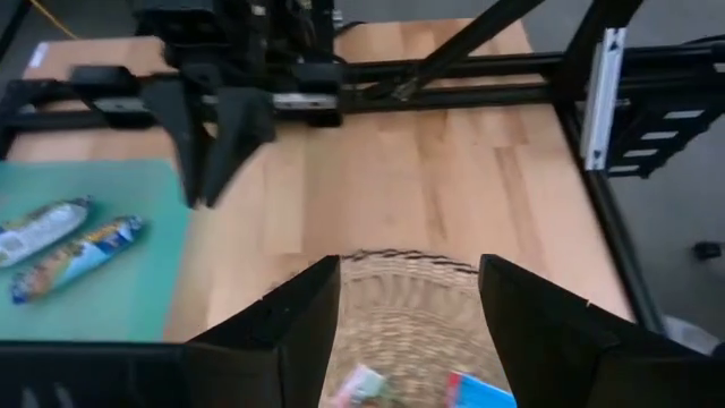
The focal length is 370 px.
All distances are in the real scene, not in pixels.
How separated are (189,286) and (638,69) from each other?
619mm

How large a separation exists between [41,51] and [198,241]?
43.4 centimetres

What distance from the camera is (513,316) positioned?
0.081m

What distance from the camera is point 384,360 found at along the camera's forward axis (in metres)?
0.344

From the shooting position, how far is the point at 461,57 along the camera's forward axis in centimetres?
41.0

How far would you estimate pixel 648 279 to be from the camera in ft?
1.220

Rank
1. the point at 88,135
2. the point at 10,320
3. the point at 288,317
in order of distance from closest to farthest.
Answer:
1. the point at 288,317
2. the point at 10,320
3. the point at 88,135

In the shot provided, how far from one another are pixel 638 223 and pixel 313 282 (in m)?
1.556

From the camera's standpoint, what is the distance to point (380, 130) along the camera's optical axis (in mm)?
468

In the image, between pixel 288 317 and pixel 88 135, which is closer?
pixel 288 317

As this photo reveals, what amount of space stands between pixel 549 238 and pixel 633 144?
0.282 metres

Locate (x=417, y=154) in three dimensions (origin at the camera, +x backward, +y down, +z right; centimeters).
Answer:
(-45.1, -6.6, 6.3)

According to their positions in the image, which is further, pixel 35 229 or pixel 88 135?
pixel 88 135

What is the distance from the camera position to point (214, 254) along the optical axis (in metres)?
0.401

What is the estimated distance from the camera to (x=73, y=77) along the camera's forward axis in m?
0.237

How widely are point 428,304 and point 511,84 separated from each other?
0.313 meters

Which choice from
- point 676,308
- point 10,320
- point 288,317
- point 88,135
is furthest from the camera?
point 676,308

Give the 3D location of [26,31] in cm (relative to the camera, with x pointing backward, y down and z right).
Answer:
(-181.2, -88.2, -168.9)

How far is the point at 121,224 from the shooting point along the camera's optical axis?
0.394 metres

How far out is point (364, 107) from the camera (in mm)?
476

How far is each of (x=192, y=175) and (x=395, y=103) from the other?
309 mm

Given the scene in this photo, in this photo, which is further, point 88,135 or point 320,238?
point 88,135

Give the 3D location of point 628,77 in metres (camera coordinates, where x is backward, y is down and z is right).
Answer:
(-0.475, -0.171, 0.344)
